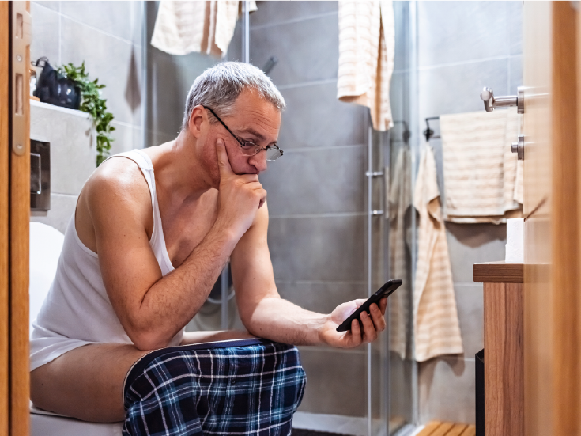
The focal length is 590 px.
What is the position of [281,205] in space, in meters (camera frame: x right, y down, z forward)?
(-0.04, -0.05, 2.41)

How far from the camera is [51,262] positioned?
1.47 metres

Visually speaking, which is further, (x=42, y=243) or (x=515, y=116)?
(x=515, y=116)

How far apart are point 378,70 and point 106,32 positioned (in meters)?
1.03

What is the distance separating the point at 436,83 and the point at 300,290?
3.54 feet

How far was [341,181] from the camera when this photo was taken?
7.81 ft

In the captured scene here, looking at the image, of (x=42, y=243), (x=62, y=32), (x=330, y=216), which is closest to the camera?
(x=42, y=243)

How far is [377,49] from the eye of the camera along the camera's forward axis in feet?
7.03

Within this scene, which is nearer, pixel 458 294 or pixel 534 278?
pixel 534 278

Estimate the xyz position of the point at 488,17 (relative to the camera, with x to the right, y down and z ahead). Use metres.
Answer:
(0.83, -0.84, 2.49)

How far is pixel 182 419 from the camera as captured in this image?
924mm

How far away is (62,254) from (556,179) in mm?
1226

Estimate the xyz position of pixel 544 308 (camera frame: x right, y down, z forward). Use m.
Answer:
(0.13, 0.04, 0.29)

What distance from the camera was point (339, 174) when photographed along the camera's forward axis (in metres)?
2.39

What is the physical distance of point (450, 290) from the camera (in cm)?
245

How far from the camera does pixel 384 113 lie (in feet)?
7.27

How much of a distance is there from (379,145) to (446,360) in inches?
37.3

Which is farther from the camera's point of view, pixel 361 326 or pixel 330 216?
pixel 330 216

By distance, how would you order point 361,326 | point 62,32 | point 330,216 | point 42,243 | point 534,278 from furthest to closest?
point 330,216, point 62,32, point 42,243, point 361,326, point 534,278

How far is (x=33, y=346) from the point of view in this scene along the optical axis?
1167mm

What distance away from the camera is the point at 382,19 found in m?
2.16

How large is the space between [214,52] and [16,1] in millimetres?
1728

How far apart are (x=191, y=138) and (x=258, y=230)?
0.27m
